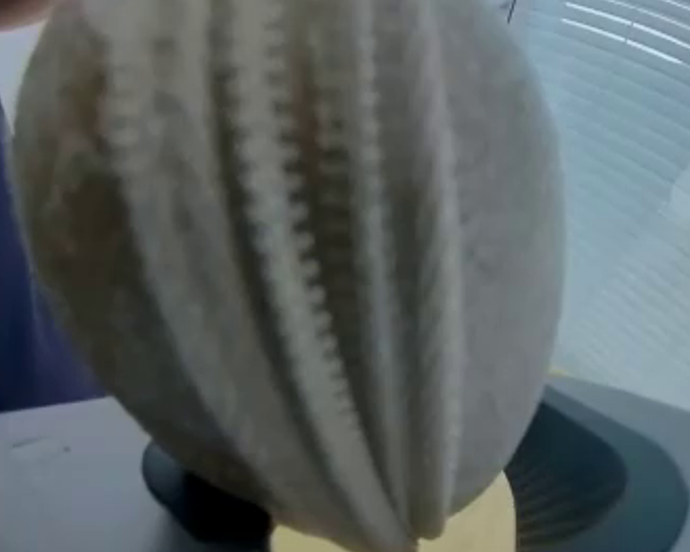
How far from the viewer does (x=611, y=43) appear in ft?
0.729

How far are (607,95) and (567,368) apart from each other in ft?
1.470

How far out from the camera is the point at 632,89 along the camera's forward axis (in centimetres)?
22.9

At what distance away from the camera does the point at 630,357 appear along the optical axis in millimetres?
361

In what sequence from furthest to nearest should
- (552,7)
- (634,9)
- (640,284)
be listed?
(640,284) → (552,7) → (634,9)

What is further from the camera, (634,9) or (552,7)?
(552,7)

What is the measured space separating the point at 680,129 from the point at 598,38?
14.9cm

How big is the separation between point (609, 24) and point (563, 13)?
6.4 cm

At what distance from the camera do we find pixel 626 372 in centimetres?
37.5

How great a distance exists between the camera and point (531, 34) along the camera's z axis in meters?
0.298

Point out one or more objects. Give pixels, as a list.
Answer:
- glasses case (292,206)

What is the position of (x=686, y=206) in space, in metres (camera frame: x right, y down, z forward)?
(0.389, -0.062, 0.230)

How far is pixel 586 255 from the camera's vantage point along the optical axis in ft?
1.219

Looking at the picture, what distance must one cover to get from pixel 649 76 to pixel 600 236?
8.59 inches

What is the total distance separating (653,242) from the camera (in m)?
0.281

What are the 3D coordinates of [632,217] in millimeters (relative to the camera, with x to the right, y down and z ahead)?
(359, -60, 293)

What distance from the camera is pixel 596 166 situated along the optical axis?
30.9 cm
